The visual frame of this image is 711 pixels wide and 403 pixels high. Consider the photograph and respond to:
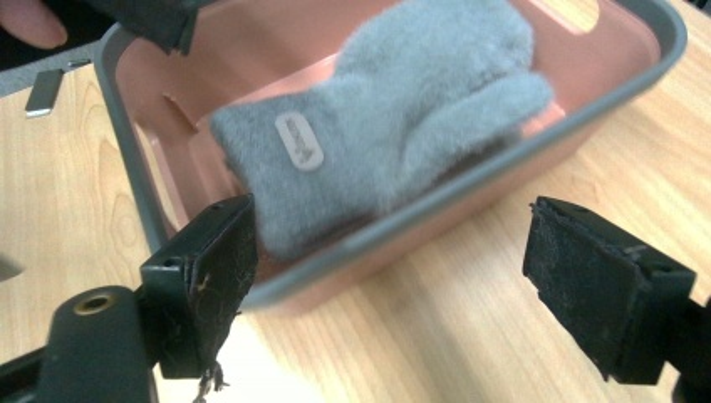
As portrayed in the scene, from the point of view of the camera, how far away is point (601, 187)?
0.775 feet

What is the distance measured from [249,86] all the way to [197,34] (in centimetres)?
5.5

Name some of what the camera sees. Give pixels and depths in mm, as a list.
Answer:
- fluffy grey mitten (394, 126): 190 mm

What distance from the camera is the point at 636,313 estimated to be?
64mm

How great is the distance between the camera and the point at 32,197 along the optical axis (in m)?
0.262

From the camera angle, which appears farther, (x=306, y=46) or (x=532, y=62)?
(x=306, y=46)

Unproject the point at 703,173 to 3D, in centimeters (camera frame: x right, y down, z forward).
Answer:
(22.7, -1.8, 23.6)

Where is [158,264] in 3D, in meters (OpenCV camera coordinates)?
(-0.034, 0.011, 0.063)

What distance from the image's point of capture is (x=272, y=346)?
0.207m

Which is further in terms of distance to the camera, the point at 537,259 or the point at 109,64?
the point at 109,64

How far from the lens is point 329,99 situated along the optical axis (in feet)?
0.650

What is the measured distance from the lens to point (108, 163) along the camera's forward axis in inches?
10.64

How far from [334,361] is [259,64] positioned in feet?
0.702

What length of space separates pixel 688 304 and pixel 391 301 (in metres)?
0.161

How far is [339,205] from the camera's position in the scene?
0.181m

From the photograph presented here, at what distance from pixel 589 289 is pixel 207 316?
7.6 cm

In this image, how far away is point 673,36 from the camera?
6.87 inches

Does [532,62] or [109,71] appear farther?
[532,62]
